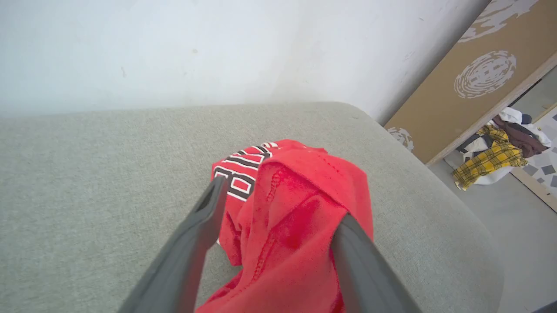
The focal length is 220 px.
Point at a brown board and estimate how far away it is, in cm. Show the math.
Pixel: (478, 78)
Edges: (451, 48), (511, 99)
Apparent span = √((511 − 451)² + (99 − 48)²) = 79 px
Physical span ≈ 26.1 cm
Depth = focal length × physical span ÷ apparent span = 220 × 26.1 ÷ 79 = 72.7 cm
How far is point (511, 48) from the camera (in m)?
0.615
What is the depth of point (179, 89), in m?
0.450
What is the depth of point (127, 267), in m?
0.168
